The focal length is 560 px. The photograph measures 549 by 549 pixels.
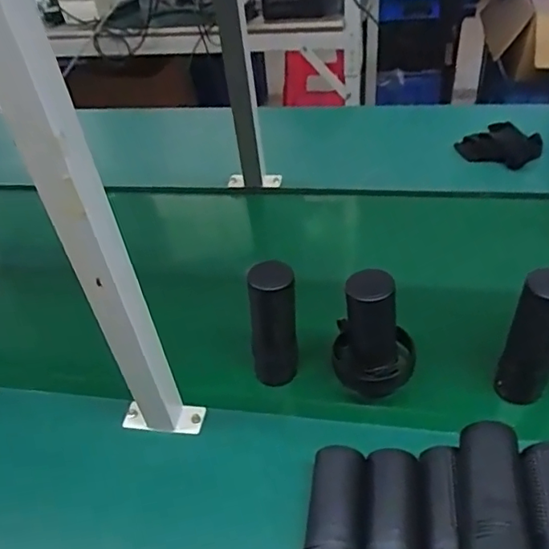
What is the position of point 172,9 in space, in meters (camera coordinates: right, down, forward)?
(-0.353, -0.908, 2.036)

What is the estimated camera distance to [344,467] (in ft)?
1.868

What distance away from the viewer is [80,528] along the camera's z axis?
62.8 cm

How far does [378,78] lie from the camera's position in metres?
2.555

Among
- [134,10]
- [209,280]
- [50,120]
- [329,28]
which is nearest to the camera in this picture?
[50,120]

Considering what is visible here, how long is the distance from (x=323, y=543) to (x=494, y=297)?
0.484 metres

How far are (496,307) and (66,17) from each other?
1708 millimetres

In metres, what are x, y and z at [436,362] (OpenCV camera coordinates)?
(0.248, 0.136, 0.857)

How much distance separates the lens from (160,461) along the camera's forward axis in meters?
0.674

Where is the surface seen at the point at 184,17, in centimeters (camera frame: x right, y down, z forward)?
(-31.2, -88.0, 203.4)

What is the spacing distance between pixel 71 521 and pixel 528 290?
57.3cm

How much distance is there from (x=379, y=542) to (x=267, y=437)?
7.65 inches

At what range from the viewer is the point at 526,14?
2.203 meters

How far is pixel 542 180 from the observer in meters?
1.013

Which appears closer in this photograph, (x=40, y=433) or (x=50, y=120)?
(x=50, y=120)

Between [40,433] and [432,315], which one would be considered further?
[432,315]

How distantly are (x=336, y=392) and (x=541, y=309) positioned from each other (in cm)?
26.5

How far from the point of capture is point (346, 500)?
54.1cm

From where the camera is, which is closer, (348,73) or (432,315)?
(432,315)

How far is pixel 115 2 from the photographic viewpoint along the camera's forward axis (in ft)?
6.443

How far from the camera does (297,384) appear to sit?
743mm

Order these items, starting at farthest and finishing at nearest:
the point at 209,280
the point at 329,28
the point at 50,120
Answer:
the point at 329,28
the point at 209,280
the point at 50,120

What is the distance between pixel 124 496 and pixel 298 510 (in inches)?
8.51
